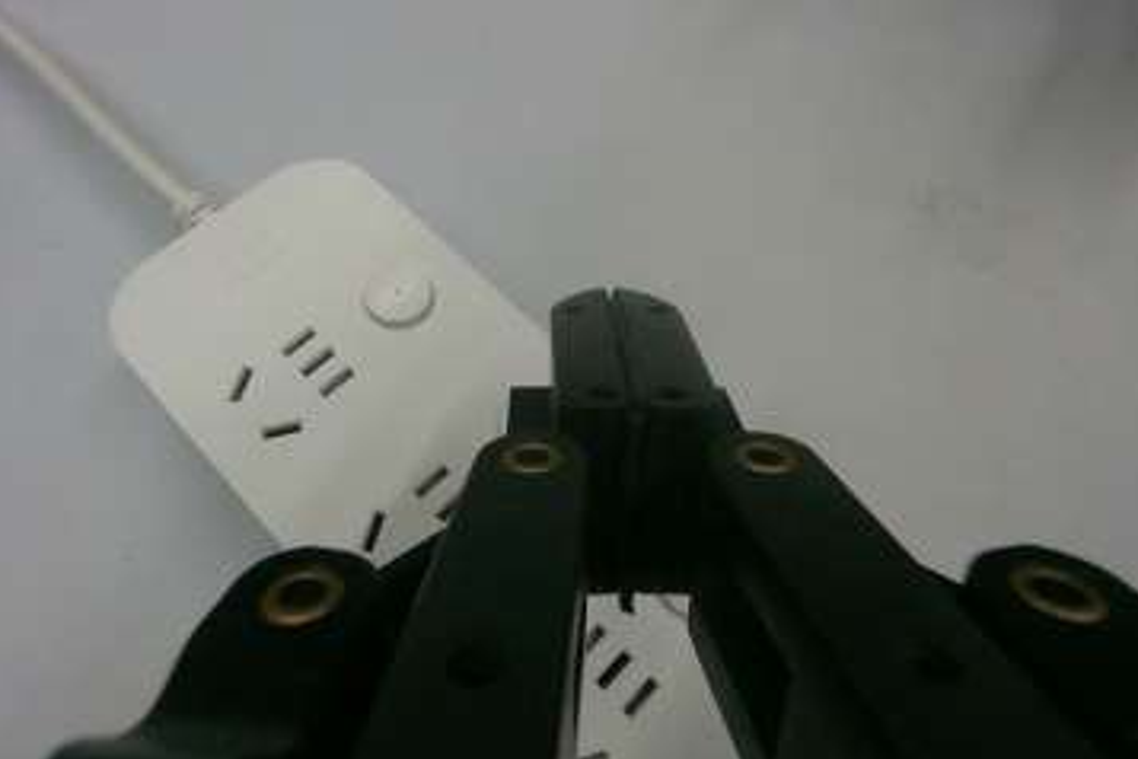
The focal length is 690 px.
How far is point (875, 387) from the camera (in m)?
0.18
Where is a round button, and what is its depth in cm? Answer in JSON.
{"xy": [400, 294], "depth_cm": 15.0}
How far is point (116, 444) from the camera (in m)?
0.17
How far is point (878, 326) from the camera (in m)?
0.19
